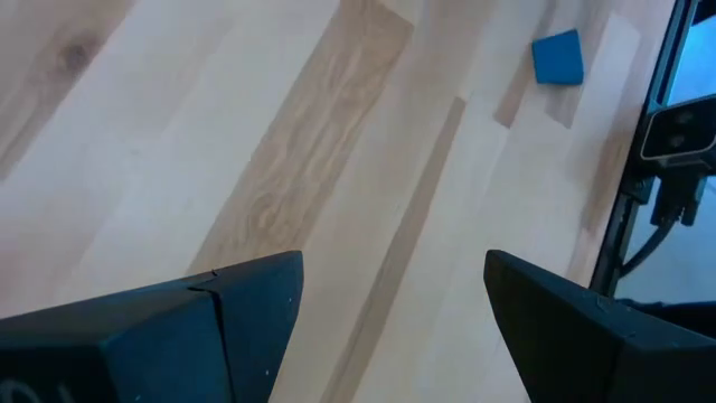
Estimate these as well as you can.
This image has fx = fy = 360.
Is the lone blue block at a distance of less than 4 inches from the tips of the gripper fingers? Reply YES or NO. NO
